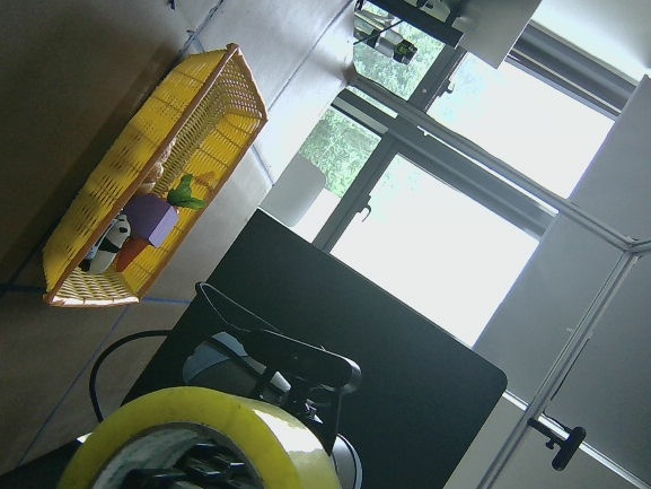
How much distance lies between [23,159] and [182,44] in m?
0.253

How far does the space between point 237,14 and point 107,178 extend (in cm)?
30.7

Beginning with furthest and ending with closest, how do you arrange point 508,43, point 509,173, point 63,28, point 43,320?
point 509,173 > point 508,43 > point 43,320 > point 63,28

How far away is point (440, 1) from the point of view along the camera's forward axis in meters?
1.284

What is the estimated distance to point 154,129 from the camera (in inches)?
25.71

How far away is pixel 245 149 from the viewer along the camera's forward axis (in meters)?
0.926

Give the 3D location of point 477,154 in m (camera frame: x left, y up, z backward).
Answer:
(-0.416, 0.247, -1.442)

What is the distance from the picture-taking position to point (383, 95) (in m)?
1.474

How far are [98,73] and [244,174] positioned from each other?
0.639 metres

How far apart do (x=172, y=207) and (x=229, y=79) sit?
20.7cm

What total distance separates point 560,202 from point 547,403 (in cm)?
52.6

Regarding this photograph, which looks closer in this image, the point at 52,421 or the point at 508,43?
the point at 52,421

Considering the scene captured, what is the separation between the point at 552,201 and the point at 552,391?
0.495m

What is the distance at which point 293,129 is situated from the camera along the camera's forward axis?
133.7 cm

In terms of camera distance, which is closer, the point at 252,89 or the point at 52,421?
the point at 252,89

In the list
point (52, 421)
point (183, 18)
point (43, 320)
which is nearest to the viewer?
point (183, 18)

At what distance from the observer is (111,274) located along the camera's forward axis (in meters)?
0.834

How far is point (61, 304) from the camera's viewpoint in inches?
25.68

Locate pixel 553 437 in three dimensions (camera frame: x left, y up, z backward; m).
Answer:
(-0.579, -0.490, -1.339)

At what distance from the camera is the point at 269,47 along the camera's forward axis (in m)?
0.919

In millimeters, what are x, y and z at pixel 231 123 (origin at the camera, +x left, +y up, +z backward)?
(161, 208, -903)

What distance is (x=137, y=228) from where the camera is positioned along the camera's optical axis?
0.757m

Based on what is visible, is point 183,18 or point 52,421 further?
point 52,421
